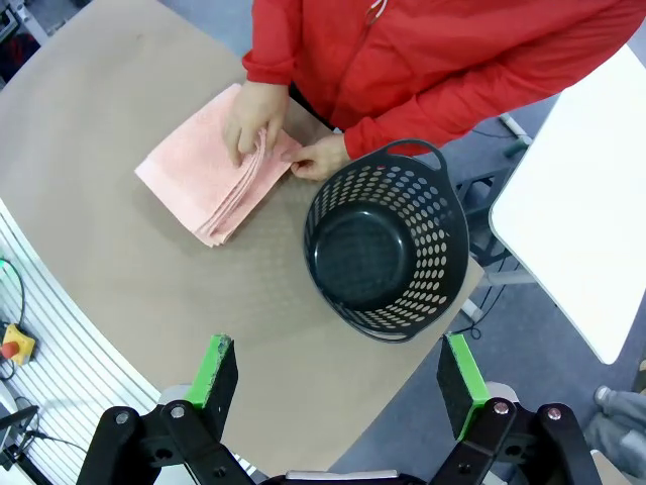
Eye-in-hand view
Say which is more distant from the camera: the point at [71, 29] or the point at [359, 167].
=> point at [71, 29]
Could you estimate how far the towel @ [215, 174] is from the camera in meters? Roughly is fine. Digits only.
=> 0.62
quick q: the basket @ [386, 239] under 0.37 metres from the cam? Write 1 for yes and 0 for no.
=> 0
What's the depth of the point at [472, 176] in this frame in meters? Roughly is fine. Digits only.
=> 1.75
